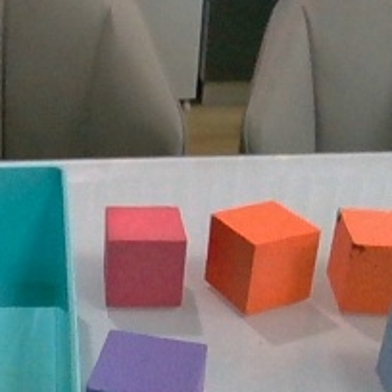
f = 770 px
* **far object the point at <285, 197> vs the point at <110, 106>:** the point at <110, 106>
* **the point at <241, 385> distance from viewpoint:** 51.9 cm
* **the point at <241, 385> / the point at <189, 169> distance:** 37.8 cm
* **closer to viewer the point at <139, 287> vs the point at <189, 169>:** the point at <139, 287>
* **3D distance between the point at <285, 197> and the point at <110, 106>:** 30.6 cm
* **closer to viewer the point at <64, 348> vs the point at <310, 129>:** the point at <64, 348>
